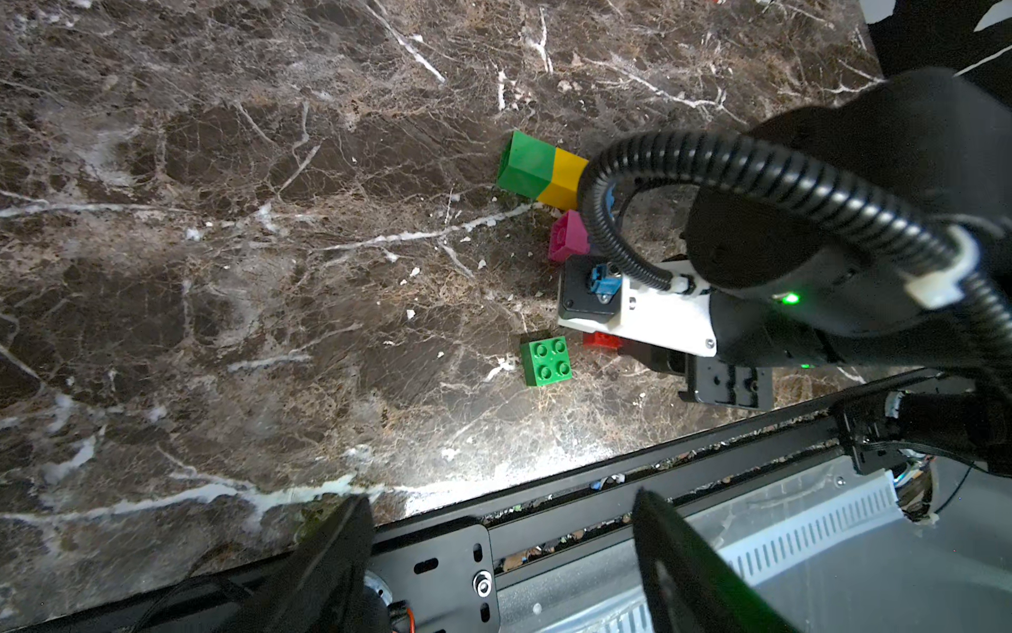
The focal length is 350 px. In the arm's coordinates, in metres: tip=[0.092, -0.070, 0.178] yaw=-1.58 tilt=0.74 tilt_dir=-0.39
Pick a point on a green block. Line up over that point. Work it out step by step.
Green block: pixel (546, 354)
Spot straight below the gripper: (418, 432)
Gap right in the image ≈ 0.092 m
Gap up in the image ≈ 0.053 m
Image right, in the arm's axes = (cos(yaw), sin(yaw)) = (cos(-1.58), sin(-1.58)) = (-0.009, -1.000)
Image up, in the arm's axes = (-sin(yaw), cos(yaw)) = (1.000, -0.009)
Move = gap right · image right + gap up · image up = 0.092 · (-0.009, -1.000) + 0.053 · (1.000, -0.009) = (0.052, -0.092) m
Target = tip + move = (0.092, -0.070) + (0.052, -0.092) = (0.144, -0.162) m
Distance to move = √(0.052² + (-0.092)²) = 0.106 m
Lined up before the move (within 0.02 m)? 0.106 ≥ 0.02, so no
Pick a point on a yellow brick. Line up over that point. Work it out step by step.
Yellow brick: pixel (556, 196)
Spot straight below the gripper: (418, 432)
Gap right in the image ≈ 0.108 m
Gap up in the image ≈ 0.182 m
Image right, in the arm's axes = (cos(yaw), sin(yaw)) = (cos(-1.58), sin(-1.58)) = (-0.009, -1.000)
Image up, in the arm's axes = (-sin(yaw), cos(yaw)) = (1.000, -0.009)
Move = gap right · image right + gap up · image up = 0.108 · (-0.009, -1.000) + 0.182 · (1.000, -0.009) = (0.181, -0.110) m
Target = tip + move = (0.092, -0.070) + (0.181, -0.110) = (0.273, -0.180) m
Distance to move = √(0.181² + (-0.110)²) = 0.212 m
Lined up before the move (within 0.02 m)? 0.212 ≥ 0.02, so no
